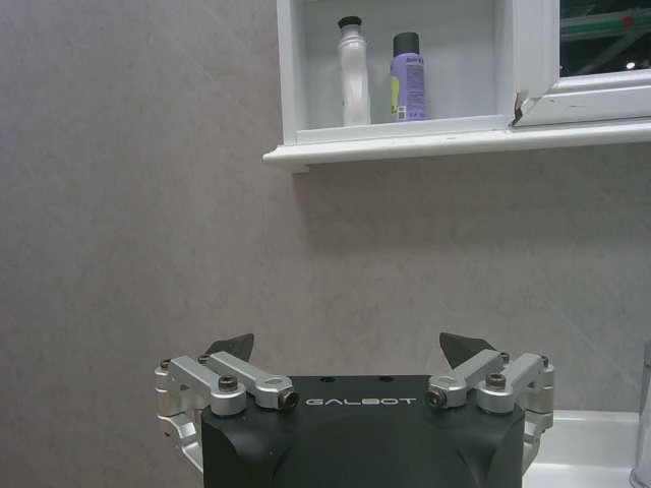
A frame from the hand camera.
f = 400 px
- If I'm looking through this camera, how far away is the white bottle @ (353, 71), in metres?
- Approx. 0.500 metres
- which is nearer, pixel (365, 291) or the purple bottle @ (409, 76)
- The purple bottle @ (409, 76)
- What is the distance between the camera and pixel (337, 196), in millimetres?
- Approx. 584 millimetres
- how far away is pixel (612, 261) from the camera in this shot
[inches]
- Approx. 20.9 inches
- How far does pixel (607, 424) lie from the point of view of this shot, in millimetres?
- Approx. 524 millimetres
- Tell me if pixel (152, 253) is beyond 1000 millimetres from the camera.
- No
